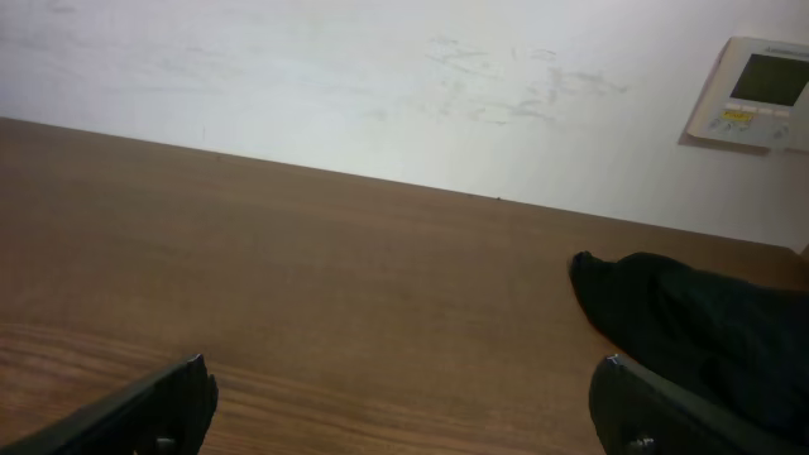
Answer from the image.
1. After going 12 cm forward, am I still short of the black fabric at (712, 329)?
Yep.
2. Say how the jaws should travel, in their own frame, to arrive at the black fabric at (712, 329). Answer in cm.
Right by 28.9 cm, down by 17.4 cm and forward by 23.6 cm.
